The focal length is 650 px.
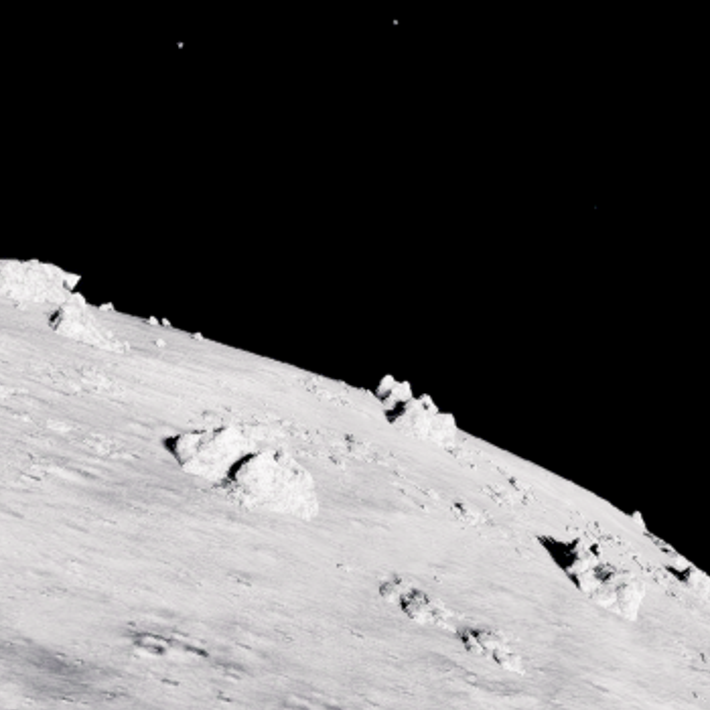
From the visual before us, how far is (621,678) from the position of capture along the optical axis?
2846 cm

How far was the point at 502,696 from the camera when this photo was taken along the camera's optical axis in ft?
71.7

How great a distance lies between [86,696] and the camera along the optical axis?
46.1 feet

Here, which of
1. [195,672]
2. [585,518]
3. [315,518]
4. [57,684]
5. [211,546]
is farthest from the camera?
[585,518]

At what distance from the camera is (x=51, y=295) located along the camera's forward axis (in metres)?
54.8

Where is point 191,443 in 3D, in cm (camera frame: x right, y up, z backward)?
(-752, -446, -3167)

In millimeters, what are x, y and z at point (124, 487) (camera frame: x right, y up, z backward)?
(-8926, -5502, -26589)

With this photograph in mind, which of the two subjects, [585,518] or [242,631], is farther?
[585,518]

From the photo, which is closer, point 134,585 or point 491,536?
point 134,585

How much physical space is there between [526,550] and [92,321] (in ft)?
111

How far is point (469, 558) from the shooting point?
3538 cm

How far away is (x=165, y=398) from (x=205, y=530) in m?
16.4

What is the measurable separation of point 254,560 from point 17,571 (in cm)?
857

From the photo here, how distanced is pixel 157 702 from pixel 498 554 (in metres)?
27.8

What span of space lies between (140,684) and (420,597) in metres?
14.3

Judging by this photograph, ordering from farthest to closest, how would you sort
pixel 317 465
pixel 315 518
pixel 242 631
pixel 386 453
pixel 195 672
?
pixel 386 453, pixel 317 465, pixel 315 518, pixel 242 631, pixel 195 672

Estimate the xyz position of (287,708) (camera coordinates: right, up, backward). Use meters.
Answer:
(-1.76, -9.37, -16.30)

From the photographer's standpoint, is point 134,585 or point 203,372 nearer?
point 134,585

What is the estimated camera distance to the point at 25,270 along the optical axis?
5278cm

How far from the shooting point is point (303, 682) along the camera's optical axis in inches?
700

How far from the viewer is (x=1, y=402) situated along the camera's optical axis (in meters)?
30.4

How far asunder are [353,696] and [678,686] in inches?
895

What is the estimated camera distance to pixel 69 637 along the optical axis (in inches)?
627
